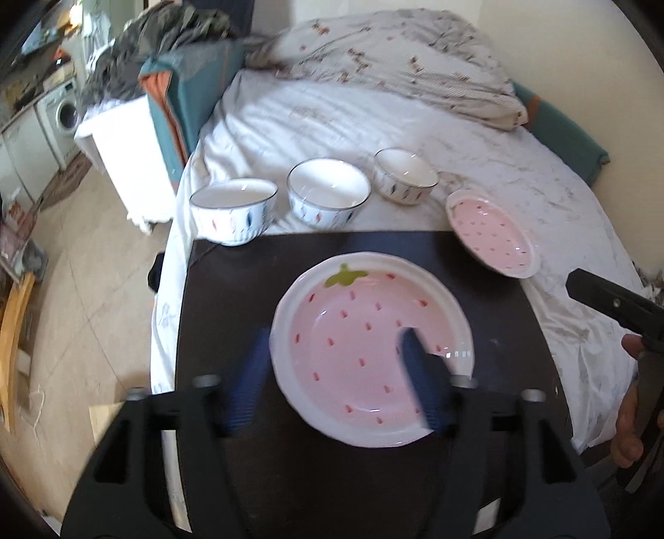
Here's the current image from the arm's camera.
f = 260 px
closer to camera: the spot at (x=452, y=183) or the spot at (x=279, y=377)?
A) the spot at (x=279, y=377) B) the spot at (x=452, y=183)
A
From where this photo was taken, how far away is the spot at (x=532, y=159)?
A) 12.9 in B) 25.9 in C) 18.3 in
B
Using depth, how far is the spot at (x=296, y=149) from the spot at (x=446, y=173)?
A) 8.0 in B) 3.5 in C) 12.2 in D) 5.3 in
C
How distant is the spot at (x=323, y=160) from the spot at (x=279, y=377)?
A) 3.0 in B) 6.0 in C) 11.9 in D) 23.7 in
C
